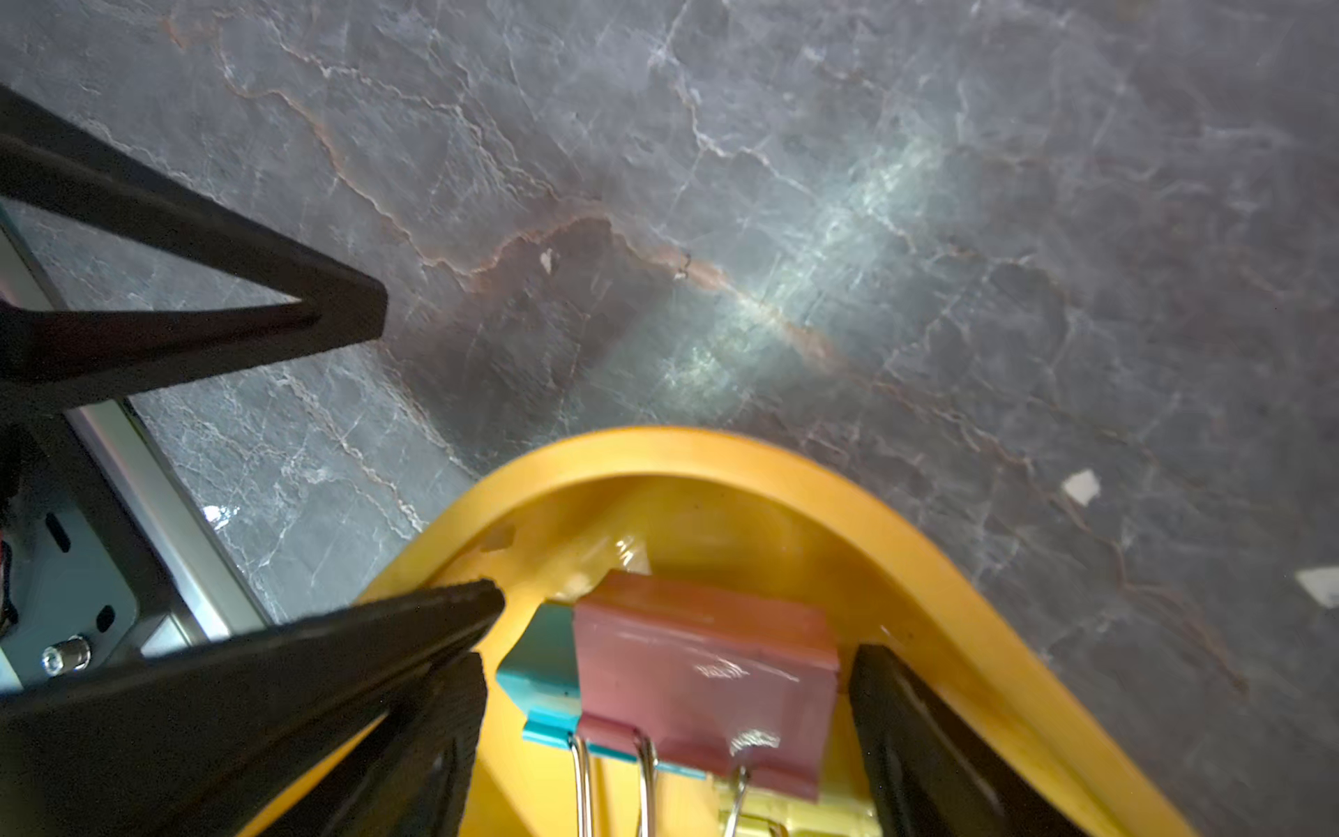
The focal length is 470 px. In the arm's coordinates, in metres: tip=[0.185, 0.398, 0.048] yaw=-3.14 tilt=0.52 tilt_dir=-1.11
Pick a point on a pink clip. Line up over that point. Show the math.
Pink clip: at (706, 674)
Where the gripper would land: (663, 680)
Offset right in the picture ~ 0.009 m
Offset up in the picture ~ 0.002 m
Picture right, in the arm's axes = (cos(yaw), sin(yaw)) = (cos(-3.14), sin(-3.14)) = (-1.000, -0.002)
Picture up, in the arm's axes = (-sin(yaw), cos(yaw)) = (0.002, -1.000)
Move = offset right * picture right + offset up * picture up = 0.009 * (-1.000, -0.002) + 0.002 * (0.002, -1.000) = (-0.009, -0.002) m
New position = tip + move = (0.185, 0.398) + (-0.009, -0.002) = (0.176, 0.396) m
Length of the move = sqrt((-0.009)**2 + (-0.002)**2) = 0.009 m
Lined up to begin with (within 0.02 m)? 0.009 < 0.02, so yes
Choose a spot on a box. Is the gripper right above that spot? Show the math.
Box: at (674, 444)
Where the gripper would land: (663, 680)
Offset right in the picture ~ 0.009 m
Offset up in the picture ~ 0.046 m
Picture right, in the arm's axes = (cos(yaw), sin(yaw)) = (cos(-3.14), sin(-3.14)) = (-1.000, -0.002)
Picture up, in the arm's axes = (-sin(yaw), cos(yaw)) = (0.002, -1.000)
Move = offset right * picture right + offset up * picture up = 0.009 * (-1.000, -0.002) + 0.046 * (0.002, -1.000) = (-0.009, -0.046) m
New position = tip + move = (0.185, 0.398) + (-0.009, -0.046) = (0.176, 0.352) m
Length of the move = sqrt((-0.009)**2 + (-0.046)**2) = 0.047 m
Lined up (within 0.02 m)? 0.047 >= 0.02, so no
